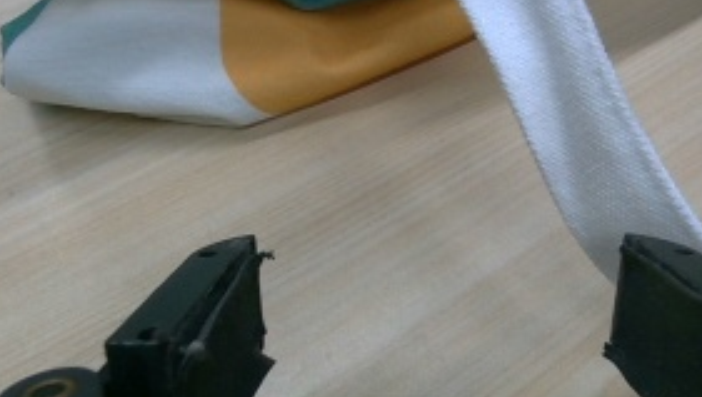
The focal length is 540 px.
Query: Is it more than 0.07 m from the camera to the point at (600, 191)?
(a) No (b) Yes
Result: b
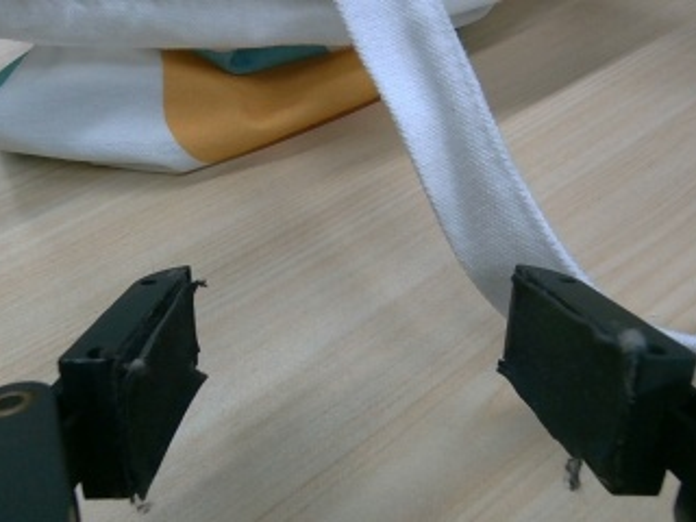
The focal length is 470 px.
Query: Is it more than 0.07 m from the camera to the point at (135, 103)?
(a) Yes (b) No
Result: a
